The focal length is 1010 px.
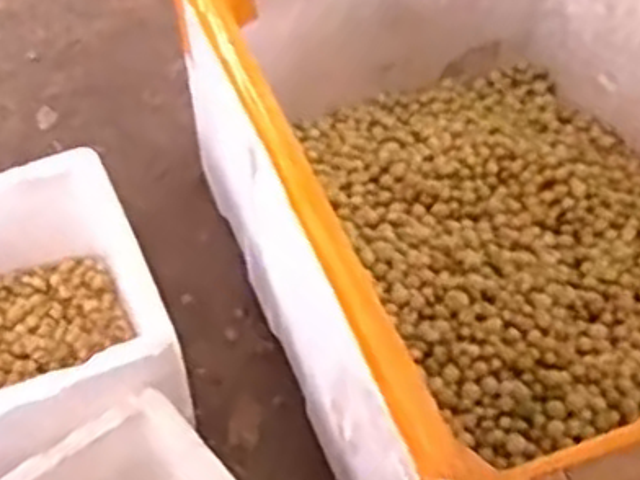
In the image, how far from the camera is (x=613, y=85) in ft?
3.480

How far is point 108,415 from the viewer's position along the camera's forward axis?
0.810 metres

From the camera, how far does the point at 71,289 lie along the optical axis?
3.208ft

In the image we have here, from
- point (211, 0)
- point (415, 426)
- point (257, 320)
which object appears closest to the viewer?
point (415, 426)

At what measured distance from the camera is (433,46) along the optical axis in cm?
108.5

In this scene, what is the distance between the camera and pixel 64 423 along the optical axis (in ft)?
2.632

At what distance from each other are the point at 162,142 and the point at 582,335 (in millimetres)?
552

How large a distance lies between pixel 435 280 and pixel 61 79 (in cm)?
57.0

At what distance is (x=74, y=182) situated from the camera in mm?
937

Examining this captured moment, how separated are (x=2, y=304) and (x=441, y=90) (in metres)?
0.519

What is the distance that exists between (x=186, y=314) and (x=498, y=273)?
324 mm

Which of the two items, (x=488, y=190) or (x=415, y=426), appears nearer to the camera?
(x=415, y=426)

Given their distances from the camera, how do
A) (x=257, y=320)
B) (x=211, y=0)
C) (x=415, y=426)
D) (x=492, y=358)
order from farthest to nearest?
(x=257, y=320), (x=211, y=0), (x=492, y=358), (x=415, y=426)

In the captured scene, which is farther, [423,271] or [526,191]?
[526,191]

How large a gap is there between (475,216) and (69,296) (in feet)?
1.300

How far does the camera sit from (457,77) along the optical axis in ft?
3.720

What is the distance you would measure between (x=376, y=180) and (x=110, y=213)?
0.258 m

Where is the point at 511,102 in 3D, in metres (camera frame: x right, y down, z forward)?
(0.208, -0.149, 1.112)

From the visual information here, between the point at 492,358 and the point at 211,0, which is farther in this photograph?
the point at 211,0

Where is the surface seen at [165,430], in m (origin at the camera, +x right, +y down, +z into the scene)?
(-0.127, 0.157, 0.824)

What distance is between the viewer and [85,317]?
965mm

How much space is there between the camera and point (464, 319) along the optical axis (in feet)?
2.710

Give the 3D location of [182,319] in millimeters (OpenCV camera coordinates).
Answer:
(-139, 80, 1011)
